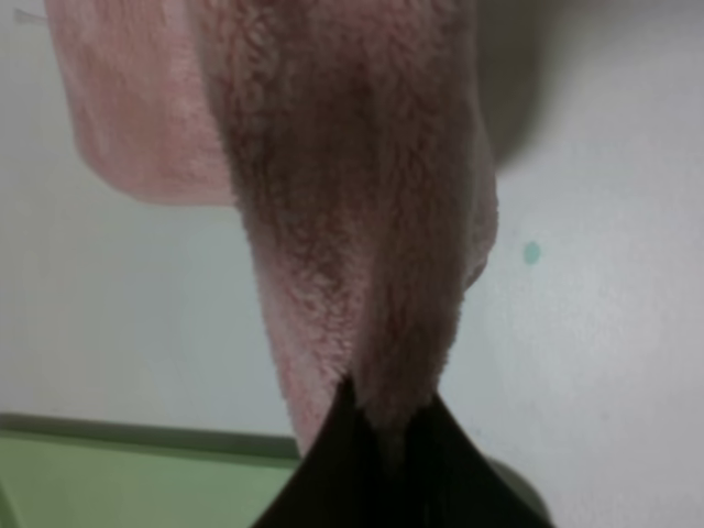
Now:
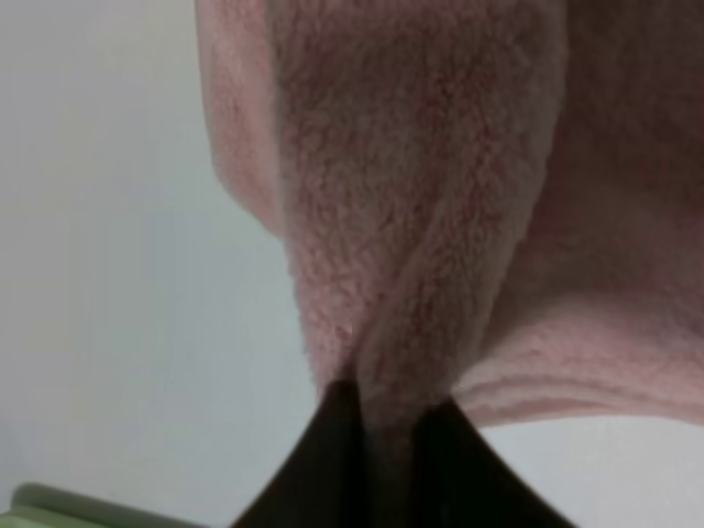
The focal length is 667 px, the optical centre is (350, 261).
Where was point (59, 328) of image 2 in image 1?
[0, 274]
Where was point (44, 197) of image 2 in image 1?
out of view
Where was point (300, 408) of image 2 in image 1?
[158, 310]
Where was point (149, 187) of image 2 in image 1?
[40, 161]
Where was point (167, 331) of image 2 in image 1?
[68, 266]
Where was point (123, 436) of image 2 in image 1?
[52, 353]
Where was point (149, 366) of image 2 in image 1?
[60, 295]
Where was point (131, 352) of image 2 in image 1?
[47, 286]
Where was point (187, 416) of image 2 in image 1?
[90, 329]
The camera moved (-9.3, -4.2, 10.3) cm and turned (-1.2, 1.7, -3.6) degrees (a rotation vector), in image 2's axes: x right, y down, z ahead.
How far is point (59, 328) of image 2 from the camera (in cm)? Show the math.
Match in image 1: (0, 274)
Lens distortion: small
Without the rotation = (0, 274) rotated by (1.2, -1.7, 3.6) degrees = (-25, 237)
Disparity in y = 237 - 328 = -91 px
Pixels from centre = 237 - 261 = -24 px
Depth = (focal length · move down - pixels from centre · move ahead) / disparity = (667 · (-4.2) - (-24) · 10.3) / (-91) = (-2801.4 - (-247.2)) / (-91) = -2554.2 / (-91) = 28.1 cm
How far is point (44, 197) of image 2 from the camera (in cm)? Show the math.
Match in image 1: out of view, so can't triangulate
Depth by eye ≈ 25.4 cm
